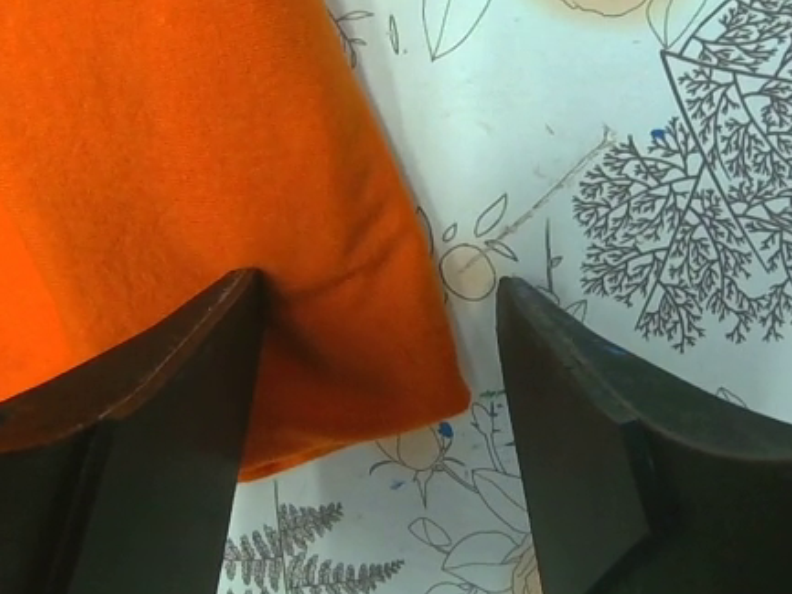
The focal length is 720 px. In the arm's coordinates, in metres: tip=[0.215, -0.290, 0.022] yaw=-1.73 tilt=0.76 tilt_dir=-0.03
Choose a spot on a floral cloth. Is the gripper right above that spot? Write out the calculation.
Floral cloth: pixel (657, 13)
Spot straight below the gripper: (377, 290)
Offset right in the image ≈ 0.055 m
Offset up in the image ≈ 0.056 m
Image right, in the arm's axes = (cos(yaw), sin(yaw)) = (cos(-1.73), sin(-1.73)) = (-0.159, -0.987)
Image up, in the arm's axes = (-sin(yaw), cos(yaw)) = (0.987, -0.159)
Move = offset right × image right + offset up × image up = 0.055 × (-0.159, -0.987) + 0.056 × (0.987, -0.159) = (0.047, -0.063) m
New position = tip + move = (0.215, -0.290) + (0.047, -0.063) = (0.262, -0.353) m
Length of the move = √(0.047² + (-0.063)²) = 0.079 m
Lined up (within 0.02 m)? 0.079 ≥ 0.02, so no
